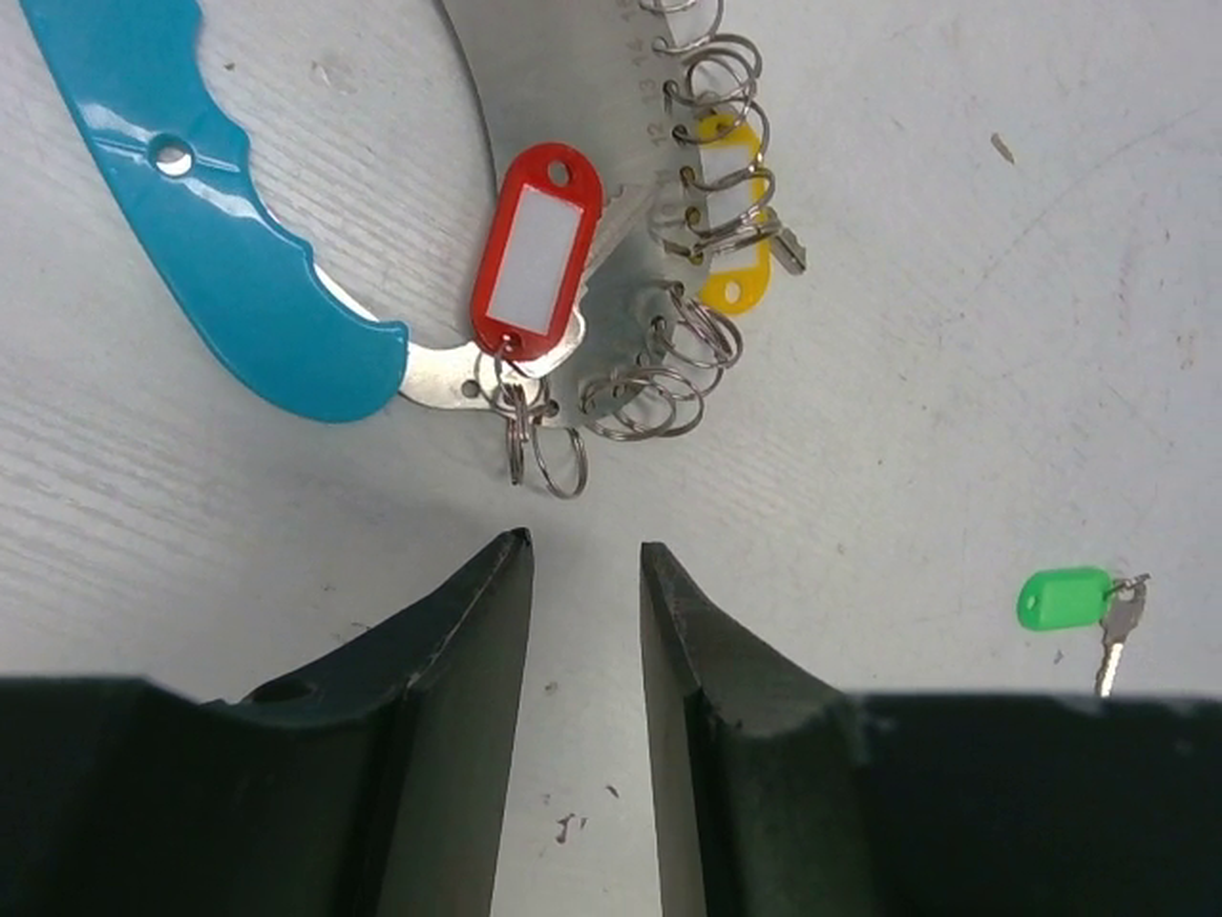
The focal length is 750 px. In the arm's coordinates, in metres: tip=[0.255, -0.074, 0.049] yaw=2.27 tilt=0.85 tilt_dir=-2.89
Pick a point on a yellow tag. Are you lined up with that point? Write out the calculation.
Yellow tag: at (736, 287)
Where the gripper would land if lowered vertically: (518, 515)
Error right in the image ≈ 0.060 m
Error up in the image ≈ 0.057 m
Image right, in the arm's axes = (cos(yaw), sin(yaw)) = (cos(2.27), sin(2.27)) = (-0.644, 0.765)
Image up, in the arm's axes = (-sin(yaw), cos(yaw)) = (-0.765, -0.644)
Move = error right × image right + error up × image up = 0.060 × (-0.644, 0.765) + 0.057 × (-0.765, -0.644) = (-0.082, 0.009) m
Target = tip + move = (0.255, -0.074) + (-0.082, 0.009) = (0.173, -0.065) m
Distance to move = √((-0.082)² + 0.009²) = 0.082 m
Lined up (within 0.02 m)? 0.082 ≥ 0.02, so no
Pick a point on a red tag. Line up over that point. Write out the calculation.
Red tag: at (548, 209)
Where the gripper would land if lowered vertically: (518, 515)
Error right in the image ≈ 0.005 m
Error up in the image ≈ 0.071 m
Image right, in the arm's axes = (cos(yaw), sin(yaw)) = (cos(2.27), sin(2.27)) = (-0.644, 0.765)
Image up, in the arm's axes = (-sin(yaw), cos(yaw)) = (-0.765, -0.644)
Move = error right × image right + error up × image up = 0.005 × (-0.644, 0.765) + 0.071 × (-0.765, -0.644) = (-0.058, -0.042) m
Target = tip + move = (0.255, -0.074) + (-0.058, -0.042) = (0.197, -0.116) m
Distance to move = √((-0.058)² + (-0.042)²) = 0.072 m
Lined up already (within 0.02 m)? 0.072 ≥ 0.02, so no
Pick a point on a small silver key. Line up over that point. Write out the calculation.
Small silver key: at (1121, 619)
Where the gripper would land if lowered vertically: (518, 515)
Error right in the image ≈ 0.251 m
Error up in the image ≈ -0.063 m
Image right, in the arm's axes = (cos(yaw), sin(yaw)) = (cos(2.27), sin(2.27)) = (-0.644, 0.765)
Image up, in the arm's axes = (-sin(yaw), cos(yaw)) = (-0.765, -0.644)
Move = error right × image right + error up × image up = 0.251 × (-0.644, 0.765) + (-0.063) × (-0.765, -0.644) = (-0.113, 0.233) m
Target = tip + move = (0.255, -0.074) + (-0.113, 0.233) = (0.142, 0.159) m
Distance to move = √((-0.113)² + 0.233²) = 0.259 m
Lined up already (within 0.02 m)? 0.259 ≥ 0.02, so no
